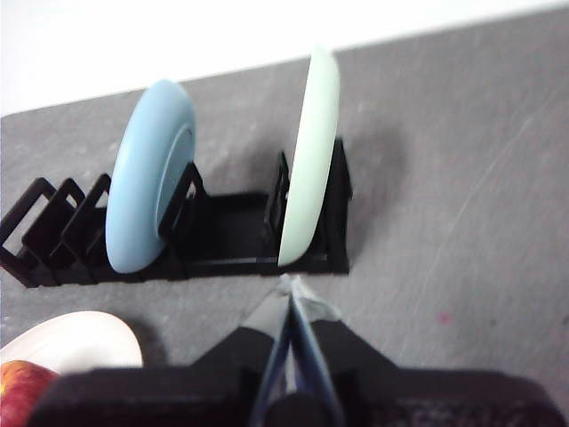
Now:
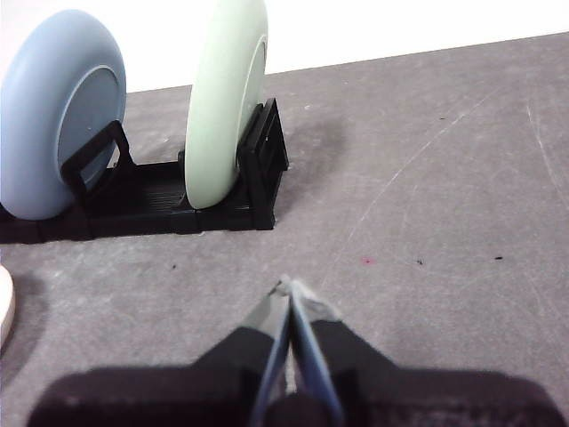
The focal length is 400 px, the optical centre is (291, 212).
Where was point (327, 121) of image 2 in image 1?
[384, 129]
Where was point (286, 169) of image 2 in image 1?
[352, 196]
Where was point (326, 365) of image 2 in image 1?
on the gripper
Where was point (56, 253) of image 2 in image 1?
[158, 294]
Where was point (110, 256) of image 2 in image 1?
[207, 300]
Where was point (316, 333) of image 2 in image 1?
on the gripper
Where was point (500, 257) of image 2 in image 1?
[566, 320]
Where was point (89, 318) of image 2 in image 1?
hidden
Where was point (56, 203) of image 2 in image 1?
[155, 257]
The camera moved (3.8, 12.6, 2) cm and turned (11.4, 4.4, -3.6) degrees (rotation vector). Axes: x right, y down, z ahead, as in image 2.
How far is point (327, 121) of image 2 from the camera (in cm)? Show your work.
Match in image 1: (384, 129)
Lens distortion: small
With the camera's turn undone = (384, 129) rotated by (-11.4, -4.4, 3.6) degrees = (353, 215)
Disparity in y = 215 - 121 = 94 px
Pixels from centre = 215 - 212 = 3 px
Depth = (focal length * move down - pixels from centre * move ahead) / disparity = (400 * 12.6 - 3 * 2) / 94 = (5040 - 6) / 94 = 5034 / 94 = 53.6 cm
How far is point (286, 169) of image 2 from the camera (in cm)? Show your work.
Match in image 1: (352, 196)
Lens distortion: small
With the camera's turn undone = (352, 196) rotated by (-11.4, -4.4, 3.6) degrees = (320, 279)
Disparity in y = 279 - 169 = 110 px
Pixels from centre = 279 - 212 = 67 px
Depth = (focal length * move down - pixels from centre * move ahead) / disparity = (400 * 12.6 - 67 * 2) / 110 = (5040 - 134) / 110 = 4906 / 110 = 44.6 cm
